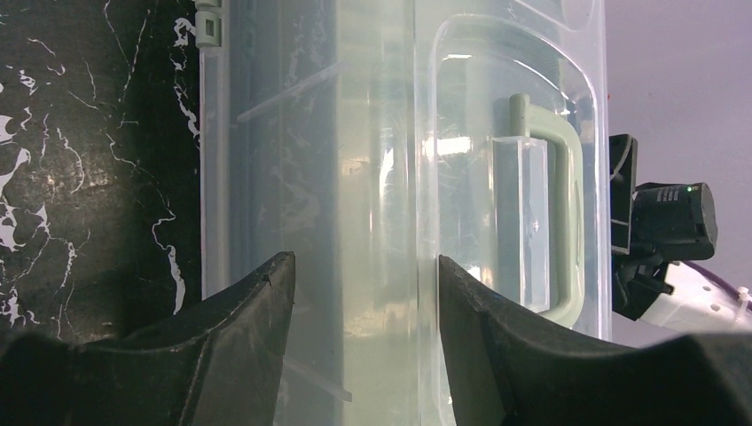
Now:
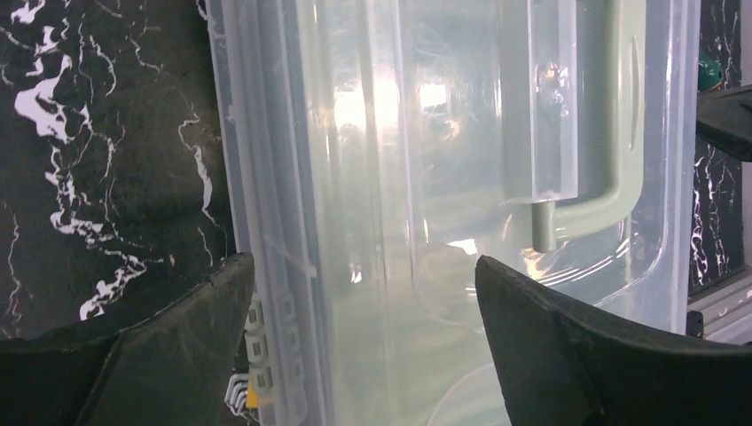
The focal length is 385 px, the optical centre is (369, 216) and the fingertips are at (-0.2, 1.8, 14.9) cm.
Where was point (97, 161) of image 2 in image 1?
[52, 270]
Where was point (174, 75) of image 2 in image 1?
[151, 172]
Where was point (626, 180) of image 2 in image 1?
[575, 294]
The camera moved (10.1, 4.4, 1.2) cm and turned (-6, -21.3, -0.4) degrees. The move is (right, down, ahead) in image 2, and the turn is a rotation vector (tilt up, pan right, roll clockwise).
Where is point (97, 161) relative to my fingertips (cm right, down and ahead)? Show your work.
Same point in image 1: (52, 270)
Lens distortion: small
With the camera's turn undone = (52, 270) rotated by (6, 21.3, 0.4) degrees = (244, 221)
Shift in x = 244 − 97 = 147 px
Pixels from centre = 244 − 369 = -125 px
Depth = (focal length × move right − pixels from centre × move ahead) ÷ shift = (385 × 10.1 − (-125) × 1.2) ÷ 147 = (3888.5 − (-150)) ÷ 147 = 4038.5 ÷ 147 = 27.5 cm
Right of the camera ≈ -19.7 cm
Down from the camera ≈ -4.0 cm
From the fingertips = (right, down, depth) − fingertips = (-19.7, -4.0, 27.5) − (-0.2, 1.8, 14.9) = (-19.5, -5.8, 12.6) cm
Would closing now pinch that exact spot? no
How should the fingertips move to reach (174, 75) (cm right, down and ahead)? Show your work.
Same point in image 1: (151, 172)
Lens distortion: small
With the camera's turn undone = (151, 172) rotated by (6, 21.3, 0.4) degrees = (312, 137)
Shift in x = 312 − 174 = 138 px
Pixels from centre = 312 − 369 = -57 px
Depth = (focal length × move right − pixels from centre × move ahead) ÷ shift = (385 × 10.1 − (-57) × 1.2) ÷ 138 = (3888.5 − (-68.4)) ÷ 138 = 3956.9 ÷ 138 = 28.7 cm
Right of the camera ≈ -14.7 cm
Down from the camera ≈ -10.6 cm
From the fingertips = (right, down, depth) − fingertips = (-14.7, -10.6, 28.7) − (-0.2, 1.8, 14.9) = (-14.5, -12.4, 13.8) cm
Would closing now pinch that exact spot? no
